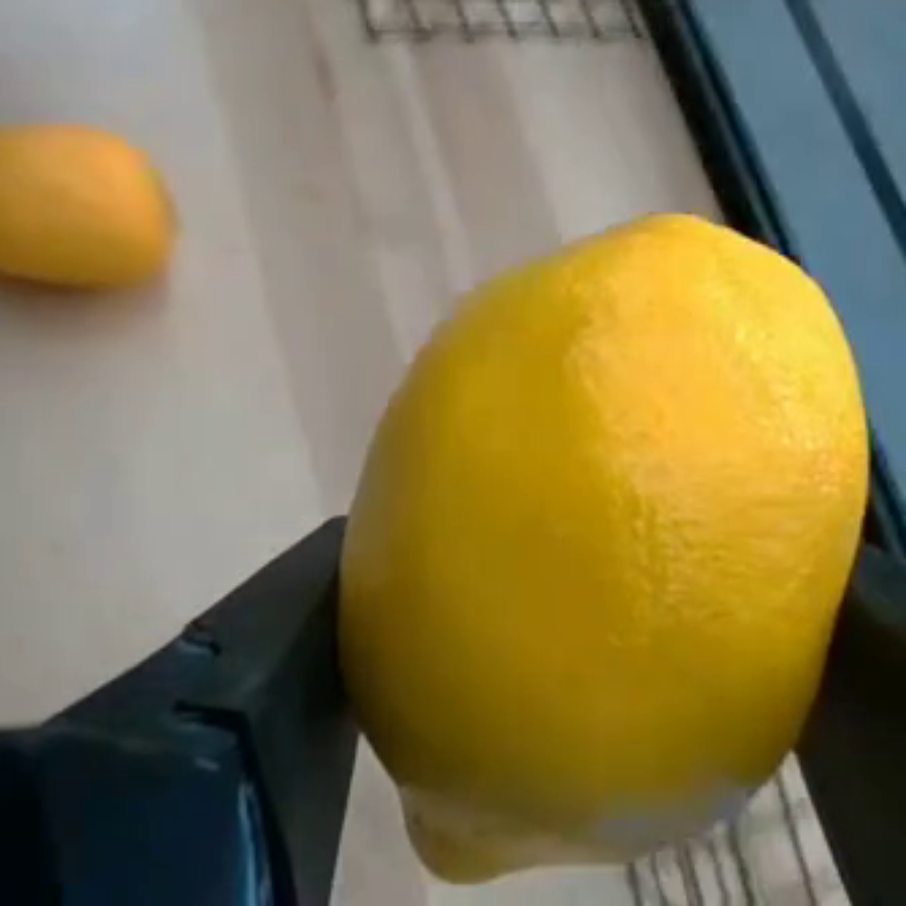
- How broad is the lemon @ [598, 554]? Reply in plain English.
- The width across the lemon @ [598, 554] works out to 4.9 centimeters.
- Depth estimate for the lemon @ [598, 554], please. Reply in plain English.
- The camera sees the lemon @ [598, 554] at a depth of 7.4 centimeters.
